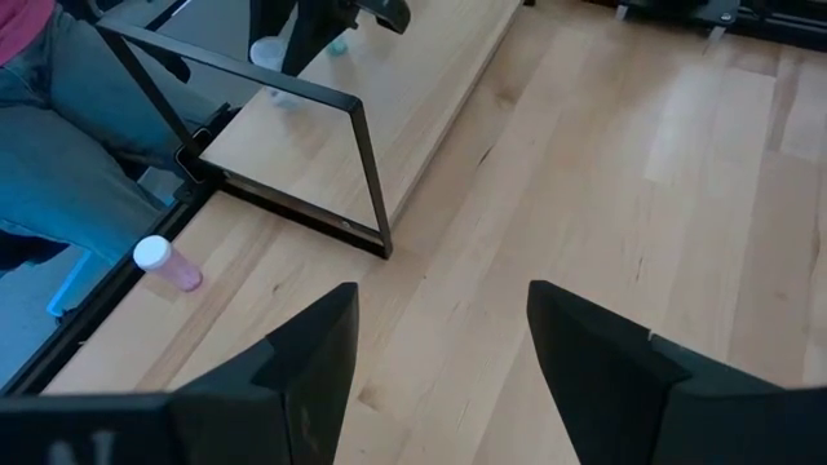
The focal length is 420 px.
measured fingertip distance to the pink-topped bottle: 0.301 meters.
